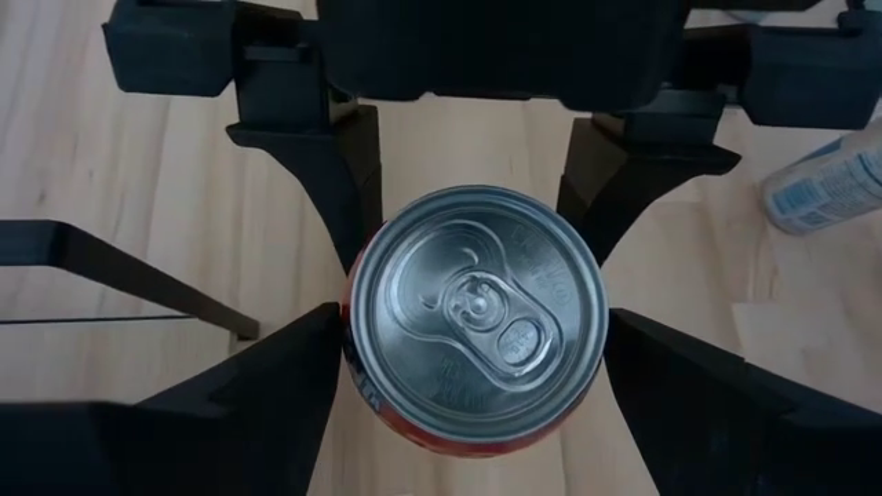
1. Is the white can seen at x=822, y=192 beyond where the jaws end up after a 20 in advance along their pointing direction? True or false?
false
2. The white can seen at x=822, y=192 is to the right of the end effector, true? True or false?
true
